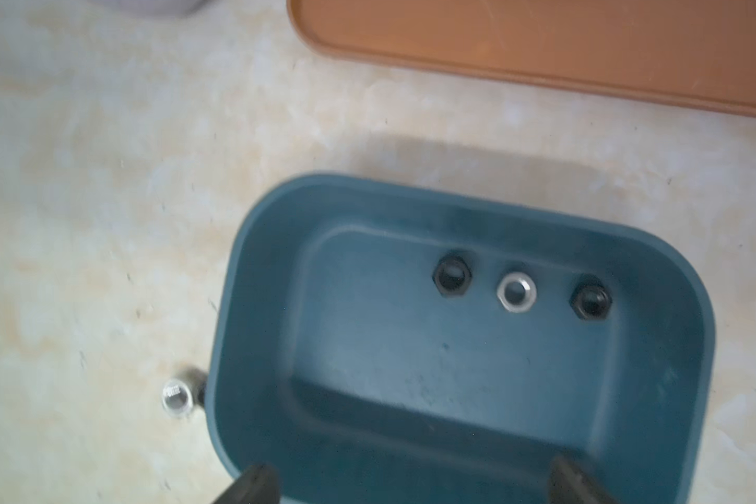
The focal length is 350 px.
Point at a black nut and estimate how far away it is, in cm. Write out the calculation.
Position in the image: (450, 277)
Endpoints: (438, 263), (465, 290)
Apparent span = √((465 - 438)² + (290 - 263)²) = 38 px
Actual span ≈ 2.4 cm
Distance = focal length × actual span / apparent span = 350 × 2.4 / 38 = 22.1 cm
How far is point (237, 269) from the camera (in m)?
0.186
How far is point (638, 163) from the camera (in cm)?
23.1
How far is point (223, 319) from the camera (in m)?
0.186
